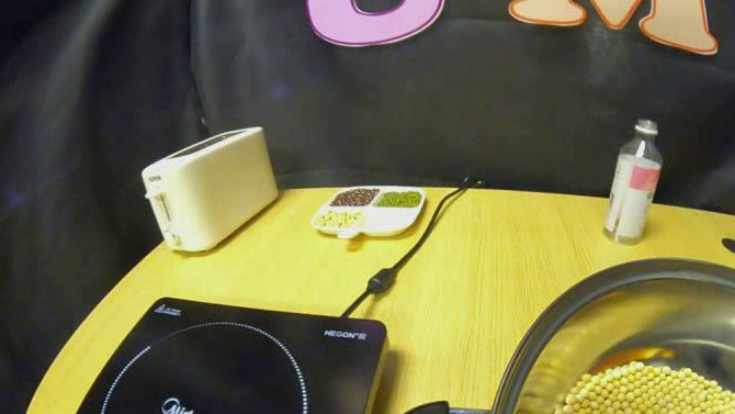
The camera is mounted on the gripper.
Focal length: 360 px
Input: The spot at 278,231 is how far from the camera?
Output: Around 535 mm.
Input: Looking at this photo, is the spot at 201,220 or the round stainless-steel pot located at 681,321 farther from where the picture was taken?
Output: The spot at 201,220, it's more distant.
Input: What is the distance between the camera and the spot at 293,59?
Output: It's roughly 630 mm from the lens.
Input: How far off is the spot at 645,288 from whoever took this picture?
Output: It's about 133 mm away.
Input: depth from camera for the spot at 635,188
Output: It's about 331 mm away.
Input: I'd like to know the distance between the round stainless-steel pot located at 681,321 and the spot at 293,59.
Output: I get 724 mm.
